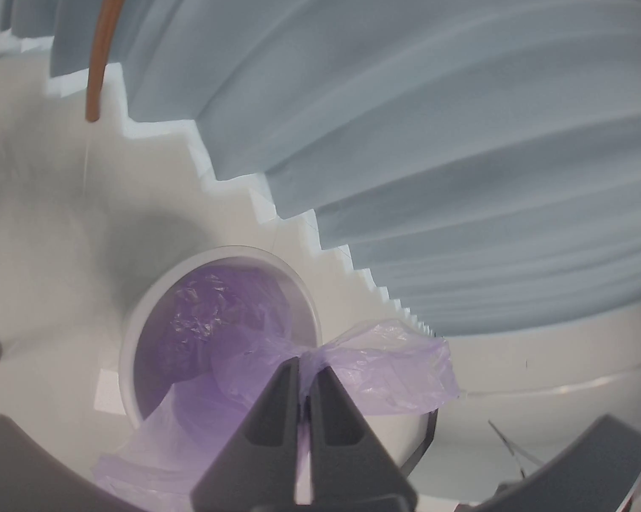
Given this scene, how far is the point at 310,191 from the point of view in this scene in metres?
0.467

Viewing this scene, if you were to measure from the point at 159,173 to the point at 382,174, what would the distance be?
1.394 feet

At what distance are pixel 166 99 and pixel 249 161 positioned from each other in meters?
0.194

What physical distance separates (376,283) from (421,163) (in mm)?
709

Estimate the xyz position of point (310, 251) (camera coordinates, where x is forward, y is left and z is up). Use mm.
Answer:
(677, 30, 15)

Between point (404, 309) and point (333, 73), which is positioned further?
point (404, 309)

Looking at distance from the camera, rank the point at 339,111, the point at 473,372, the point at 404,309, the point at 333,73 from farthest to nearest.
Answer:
the point at 473,372
the point at 404,309
the point at 339,111
the point at 333,73

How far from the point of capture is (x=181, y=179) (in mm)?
377

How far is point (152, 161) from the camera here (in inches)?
12.89

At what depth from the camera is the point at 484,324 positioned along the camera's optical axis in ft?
4.579

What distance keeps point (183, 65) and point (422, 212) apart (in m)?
0.541

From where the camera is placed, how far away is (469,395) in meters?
1.634

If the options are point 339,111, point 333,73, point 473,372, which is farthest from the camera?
point 473,372

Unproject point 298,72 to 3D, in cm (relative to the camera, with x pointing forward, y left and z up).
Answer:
(24.5, 2.5, 25.5)

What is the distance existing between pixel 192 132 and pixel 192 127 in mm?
12

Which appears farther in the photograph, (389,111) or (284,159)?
(284,159)

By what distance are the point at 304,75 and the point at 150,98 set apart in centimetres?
26.3

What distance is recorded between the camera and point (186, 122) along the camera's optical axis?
0.376m

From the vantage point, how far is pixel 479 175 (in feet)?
1.260

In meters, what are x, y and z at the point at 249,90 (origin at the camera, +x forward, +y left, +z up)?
(0.291, 0.111, 0.273)

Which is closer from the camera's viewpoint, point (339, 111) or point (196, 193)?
point (339, 111)

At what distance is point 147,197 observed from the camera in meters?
0.318

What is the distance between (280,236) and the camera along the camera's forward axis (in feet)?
1.917
